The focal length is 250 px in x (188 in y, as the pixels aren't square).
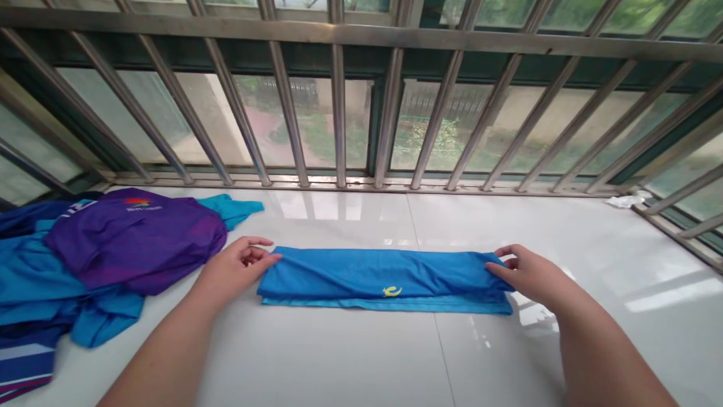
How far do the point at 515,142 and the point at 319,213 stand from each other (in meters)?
0.598

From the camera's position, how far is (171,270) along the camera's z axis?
440 millimetres

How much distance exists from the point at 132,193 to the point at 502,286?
0.741 meters

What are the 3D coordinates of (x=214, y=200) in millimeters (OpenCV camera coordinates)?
(-347, -11, 594)

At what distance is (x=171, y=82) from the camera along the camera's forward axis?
43.8cm

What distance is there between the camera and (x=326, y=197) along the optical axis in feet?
2.411

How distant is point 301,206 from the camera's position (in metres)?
0.774

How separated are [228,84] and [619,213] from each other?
102.0 cm

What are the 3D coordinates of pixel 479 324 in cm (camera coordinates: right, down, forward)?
(19.1, 25.8, 39.6)

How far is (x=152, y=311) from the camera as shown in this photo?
1.344 feet

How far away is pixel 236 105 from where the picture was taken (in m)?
0.476

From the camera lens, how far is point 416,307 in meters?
0.419

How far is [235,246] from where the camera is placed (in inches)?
15.89

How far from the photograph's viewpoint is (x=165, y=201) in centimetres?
52.2

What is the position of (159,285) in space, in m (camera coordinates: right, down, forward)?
(-0.344, 0.184, 0.431)

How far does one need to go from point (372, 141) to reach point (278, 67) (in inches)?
11.71
